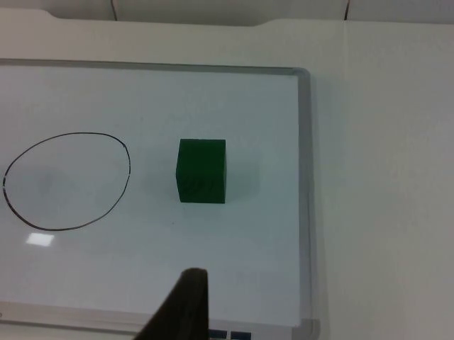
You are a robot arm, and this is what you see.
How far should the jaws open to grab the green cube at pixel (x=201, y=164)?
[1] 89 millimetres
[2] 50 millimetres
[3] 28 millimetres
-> [2]
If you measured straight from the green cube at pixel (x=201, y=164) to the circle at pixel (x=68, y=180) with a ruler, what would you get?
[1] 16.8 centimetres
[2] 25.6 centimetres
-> [1]
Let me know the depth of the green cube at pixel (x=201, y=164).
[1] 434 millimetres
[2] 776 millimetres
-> [1]
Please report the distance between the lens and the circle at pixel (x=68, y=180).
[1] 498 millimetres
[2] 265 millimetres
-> [1]
